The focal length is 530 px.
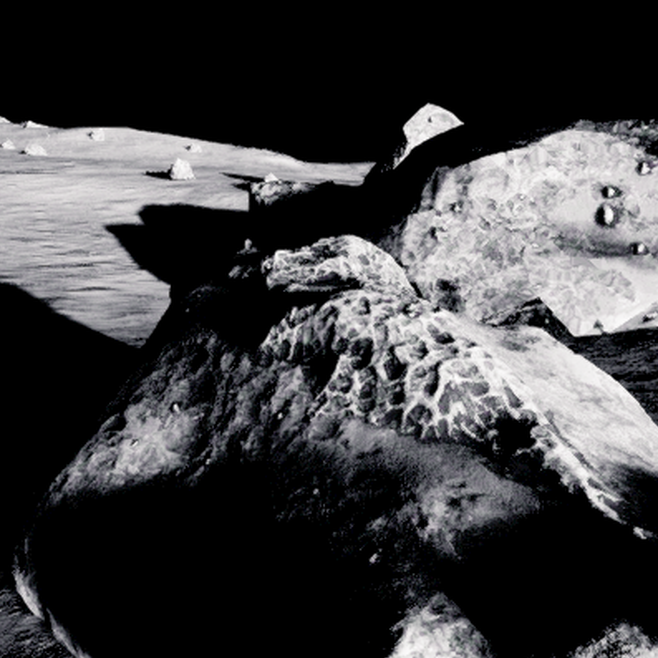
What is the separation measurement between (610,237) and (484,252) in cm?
284

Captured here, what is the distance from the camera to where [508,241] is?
1415cm

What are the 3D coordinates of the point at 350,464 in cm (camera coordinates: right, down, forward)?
(10, 74, 303)

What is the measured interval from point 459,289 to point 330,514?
11728 mm

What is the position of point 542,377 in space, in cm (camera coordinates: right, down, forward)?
(161, 35, 438)

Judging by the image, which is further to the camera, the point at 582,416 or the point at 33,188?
the point at 33,188

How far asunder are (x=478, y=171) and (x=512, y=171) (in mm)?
820

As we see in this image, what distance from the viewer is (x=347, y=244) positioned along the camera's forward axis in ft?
19.1

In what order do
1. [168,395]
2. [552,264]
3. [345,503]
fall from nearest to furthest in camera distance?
1. [345,503]
2. [168,395]
3. [552,264]

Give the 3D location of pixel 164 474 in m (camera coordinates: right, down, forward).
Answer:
(-1.15, 1.00, 3.61)

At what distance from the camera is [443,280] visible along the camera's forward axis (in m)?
14.1

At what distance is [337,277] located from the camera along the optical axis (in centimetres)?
485

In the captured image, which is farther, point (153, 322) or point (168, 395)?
point (153, 322)

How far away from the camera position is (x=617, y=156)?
44.9 ft

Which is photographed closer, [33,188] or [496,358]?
[496,358]

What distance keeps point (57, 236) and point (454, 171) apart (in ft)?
77.1

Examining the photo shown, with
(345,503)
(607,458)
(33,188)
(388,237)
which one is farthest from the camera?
(33,188)

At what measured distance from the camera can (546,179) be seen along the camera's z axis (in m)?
13.9

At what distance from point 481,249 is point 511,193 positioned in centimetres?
157

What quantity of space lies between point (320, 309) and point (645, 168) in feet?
42.0

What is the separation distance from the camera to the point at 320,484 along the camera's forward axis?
2.99 meters

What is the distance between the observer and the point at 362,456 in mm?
3061

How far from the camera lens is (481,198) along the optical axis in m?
14.2
